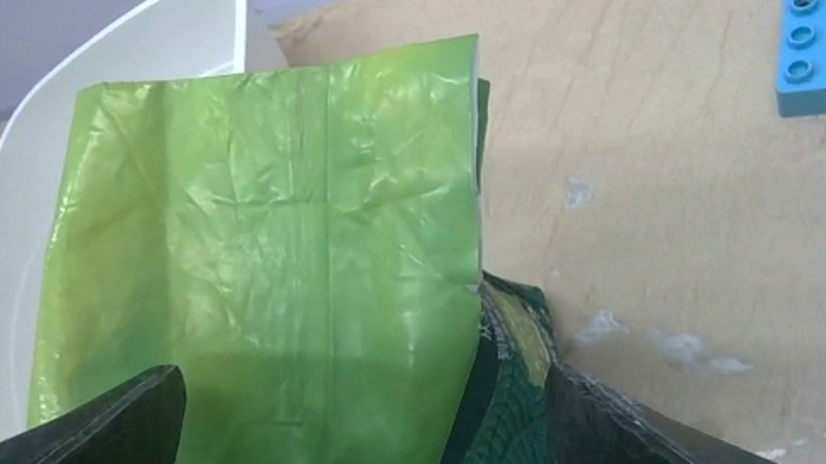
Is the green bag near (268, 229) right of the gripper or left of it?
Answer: Left.
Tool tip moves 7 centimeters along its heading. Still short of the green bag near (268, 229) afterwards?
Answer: No.
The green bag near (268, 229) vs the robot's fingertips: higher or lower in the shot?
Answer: Higher.
